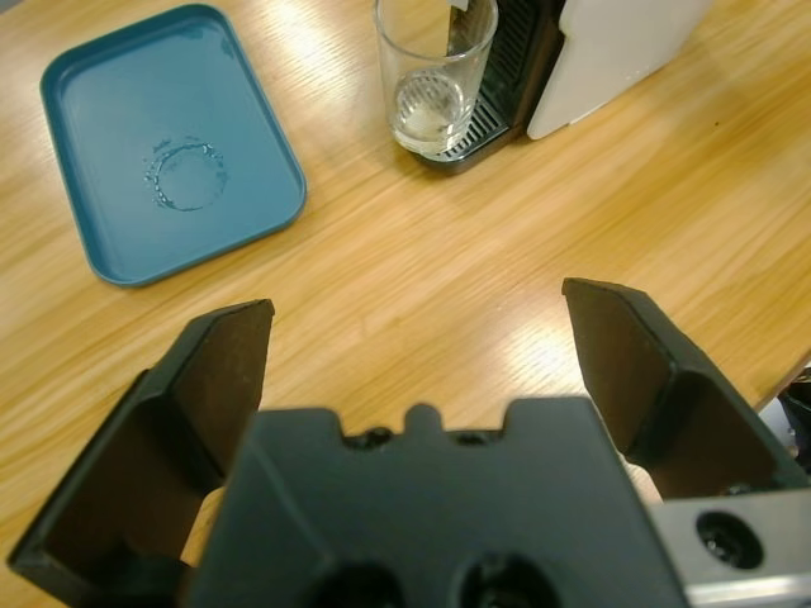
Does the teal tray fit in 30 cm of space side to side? yes
